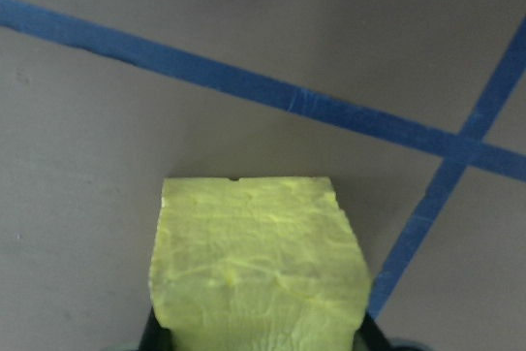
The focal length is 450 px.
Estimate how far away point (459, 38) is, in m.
0.15
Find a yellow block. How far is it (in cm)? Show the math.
Position in the image: (260, 283)
Endpoints: (150, 281), (369, 281)
Size in pixels = 369 - 150 = 219 px
True size ≈ 5.9 cm
Distance from the camera = focal length * true size / size in pixels = 450 * 5.9 / 219 = 12.1 cm
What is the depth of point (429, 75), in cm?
15.2
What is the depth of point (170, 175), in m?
0.17
